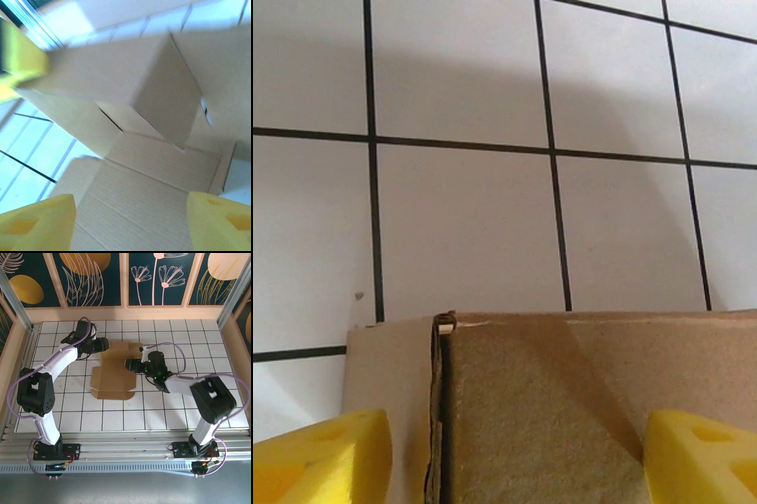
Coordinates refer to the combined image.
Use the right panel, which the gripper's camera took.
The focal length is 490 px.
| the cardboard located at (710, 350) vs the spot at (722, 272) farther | spot at (722, 272) |
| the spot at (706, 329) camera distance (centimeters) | 10.3 |
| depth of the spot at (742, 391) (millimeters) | 103 |
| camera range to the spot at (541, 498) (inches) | 3.2 |
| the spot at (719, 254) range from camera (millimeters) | 313 |
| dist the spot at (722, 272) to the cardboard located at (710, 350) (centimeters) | 23.1 |
